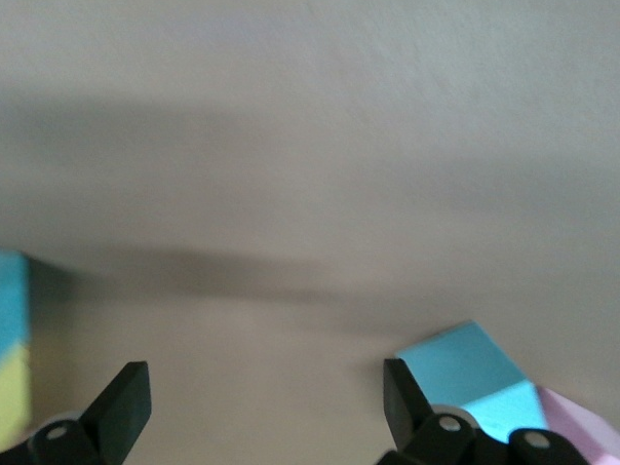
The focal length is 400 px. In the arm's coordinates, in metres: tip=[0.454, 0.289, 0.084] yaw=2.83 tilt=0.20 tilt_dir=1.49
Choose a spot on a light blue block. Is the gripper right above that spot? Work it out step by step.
Light blue block: at (461, 370)
Spot straight below the gripper: (268, 273)
Error right in the image ~ 0.117 m
Error up in the image ~ -0.056 m
Image right, in the arm's axes = (cos(yaw), sin(yaw)) = (cos(2.83), sin(2.83)) = (-0.952, 0.307)
Image up, in the arm's axes = (-sin(yaw), cos(yaw)) = (-0.307, -0.952)
Move = error right * image right + error up * image up = 0.117 * (-0.952, 0.307) + (-0.056) * (-0.307, -0.952) = (-0.094, 0.089) m
Goal = tip + move = (0.454, 0.289) + (-0.094, 0.089) = (0.360, 0.378) m
Distance to move = sqrt((-0.094)**2 + 0.089**2) = 0.129 m
Lined up (within 0.02 m)? 0.129 >= 0.02, so no
